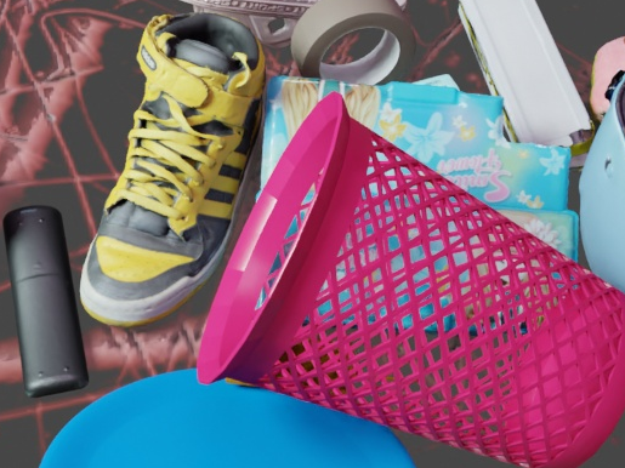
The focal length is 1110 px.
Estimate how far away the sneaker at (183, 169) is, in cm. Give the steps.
Edges: (215, 14), (135, 326)
Real size across the view: about 22.3 cm
Apparent size = sqrt((215 - 135)^2 + (326 - 14)^2) = 322 px
Distance from the camera = focal length * real size / apparent size = 1110 * 22.3 / 322 = 76.9 cm
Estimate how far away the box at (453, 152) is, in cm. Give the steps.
Edges: (264, 115), (569, 186)
Real size across the view: about 22.1 cm
Apparent size = sqrt((569 - 264)^2 + (186 - 115)^2) = 313 px
Distance from the camera = focal length * real size / apparent size = 1110 * 22.1 / 313 = 78.4 cm
